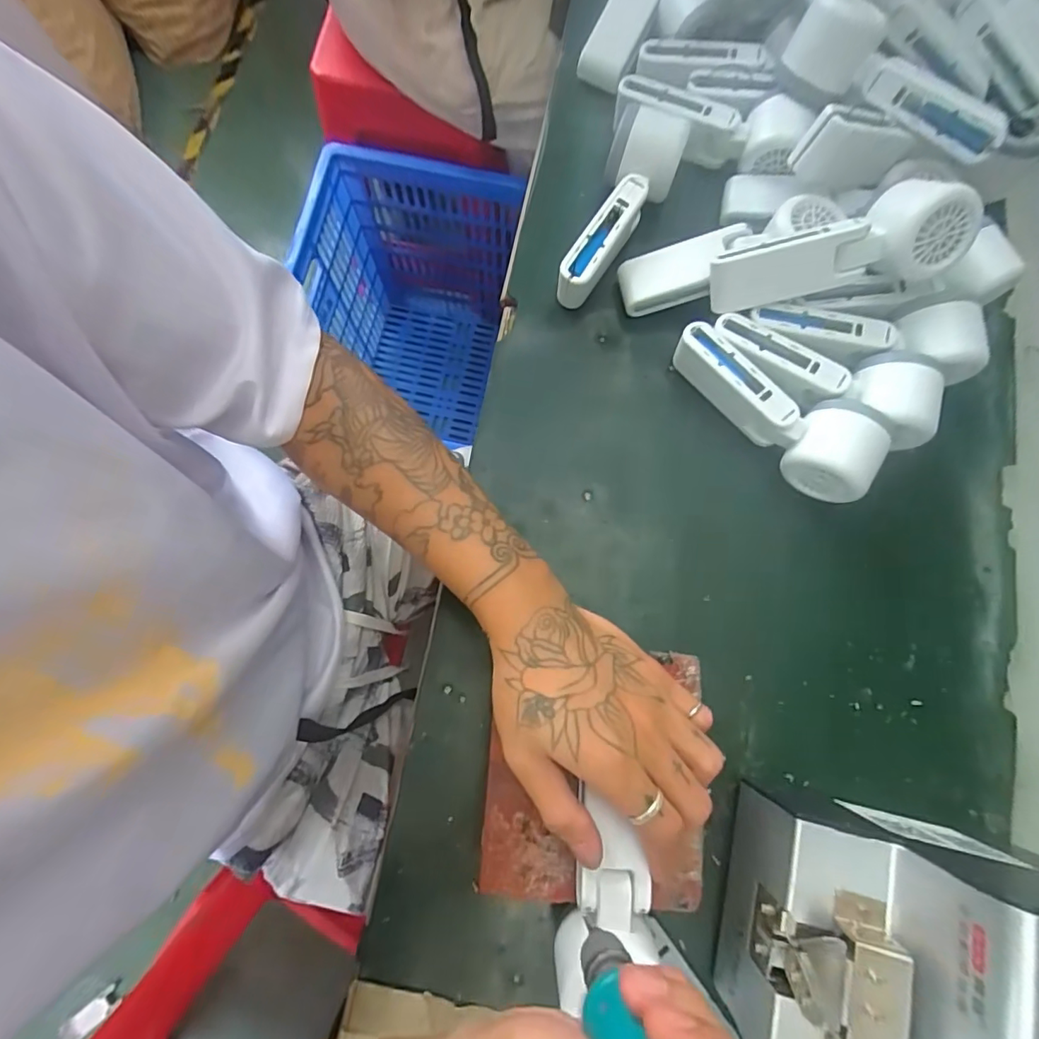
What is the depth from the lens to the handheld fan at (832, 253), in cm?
37.1
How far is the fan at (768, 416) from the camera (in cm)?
38.0
